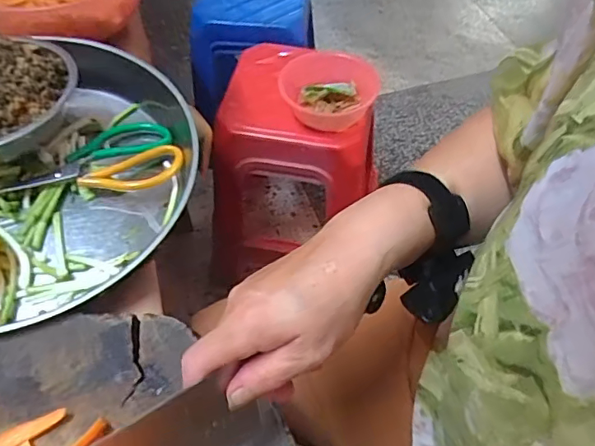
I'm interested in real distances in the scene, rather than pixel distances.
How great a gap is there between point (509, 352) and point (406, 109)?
1.61 m

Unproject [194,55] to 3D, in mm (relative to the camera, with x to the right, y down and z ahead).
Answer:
(-261, -428, 1311)

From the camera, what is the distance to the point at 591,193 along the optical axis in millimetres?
219

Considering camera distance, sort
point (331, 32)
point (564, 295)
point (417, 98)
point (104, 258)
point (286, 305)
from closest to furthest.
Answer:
point (564, 295) < point (286, 305) < point (104, 258) < point (417, 98) < point (331, 32)

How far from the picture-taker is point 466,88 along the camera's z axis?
1.79 meters

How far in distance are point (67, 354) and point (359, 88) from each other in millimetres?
713

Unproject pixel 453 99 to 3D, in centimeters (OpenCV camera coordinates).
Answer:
(56.4, -44.6, 178.4)

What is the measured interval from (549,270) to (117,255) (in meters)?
0.42

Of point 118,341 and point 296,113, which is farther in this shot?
point 296,113

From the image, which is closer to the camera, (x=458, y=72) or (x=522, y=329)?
(x=522, y=329)

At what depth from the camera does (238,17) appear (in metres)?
1.27

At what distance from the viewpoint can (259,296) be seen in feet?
0.96

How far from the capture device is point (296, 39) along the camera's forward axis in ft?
4.64

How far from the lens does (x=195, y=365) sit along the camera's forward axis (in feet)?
0.95

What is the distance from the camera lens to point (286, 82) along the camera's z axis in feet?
3.09

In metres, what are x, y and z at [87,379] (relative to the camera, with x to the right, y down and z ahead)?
(-0.165, 0.124, 0.411)

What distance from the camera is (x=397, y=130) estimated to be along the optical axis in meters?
1.72

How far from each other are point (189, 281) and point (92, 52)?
77.7 cm

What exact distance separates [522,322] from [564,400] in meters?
0.04

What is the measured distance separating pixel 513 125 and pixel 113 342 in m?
0.35

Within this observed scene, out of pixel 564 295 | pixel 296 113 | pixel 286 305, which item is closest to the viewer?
pixel 564 295

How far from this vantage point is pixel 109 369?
416 millimetres

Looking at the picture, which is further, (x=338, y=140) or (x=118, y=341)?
(x=338, y=140)
